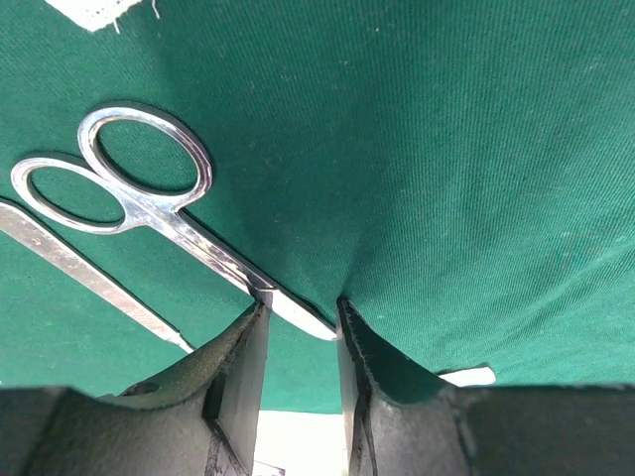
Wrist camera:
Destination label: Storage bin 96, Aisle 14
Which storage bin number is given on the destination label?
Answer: The storage bin number is 96.
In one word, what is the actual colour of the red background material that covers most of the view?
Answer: Green.
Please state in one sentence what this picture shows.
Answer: The picture shows a dark gripper reaching towards a pair of metal scissors lying on a green cloth, with a slender metal instrument beside them.
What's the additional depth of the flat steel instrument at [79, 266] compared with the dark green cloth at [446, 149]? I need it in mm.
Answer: 37 millimetres
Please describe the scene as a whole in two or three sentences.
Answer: A pair of shiny metal scissors and a slender metal instrument lie on the left side of a green cloth. A white piece of material with loose threads is partly visible at the top left, and another small white item appears near the lower right. The dark fingers of a gripper extend into view from the bottom.
